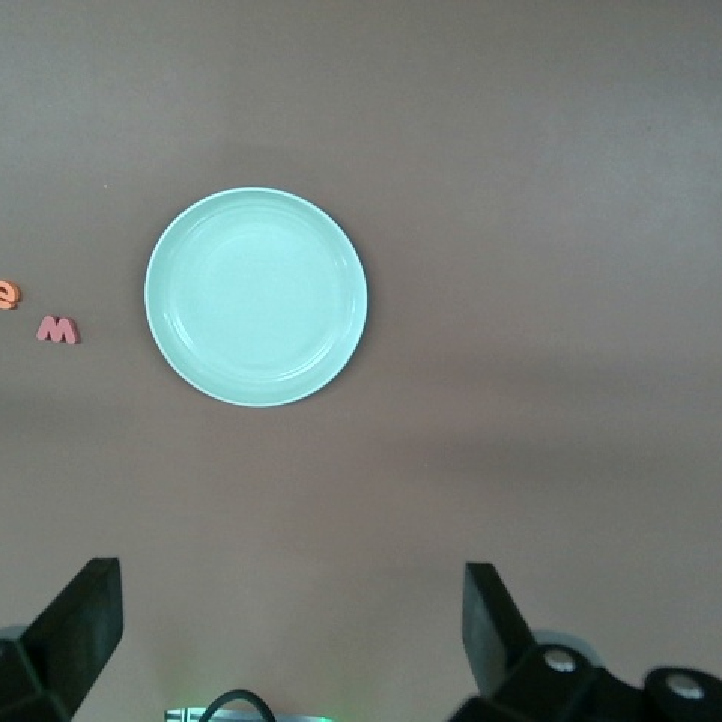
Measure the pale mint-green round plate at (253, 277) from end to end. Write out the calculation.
Real size ≈ 19.9 cm
Edge pixels: (145, 297), (366, 297)
Size in the image = 366 − 145 = 221 px
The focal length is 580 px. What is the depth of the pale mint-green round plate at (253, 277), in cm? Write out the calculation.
Distance from the camera = focal length × real size ÷ size in the image = 580 × 19.9 ÷ 221 = 52.2 cm
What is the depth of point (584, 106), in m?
0.514
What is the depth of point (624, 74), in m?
0.508
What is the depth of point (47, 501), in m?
0.596
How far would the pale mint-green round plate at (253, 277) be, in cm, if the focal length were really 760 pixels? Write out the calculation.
Distance from the camera = focal length × real size ÷ size in the image = 760 × 19.9 ÷ 221 = 68.4 cm
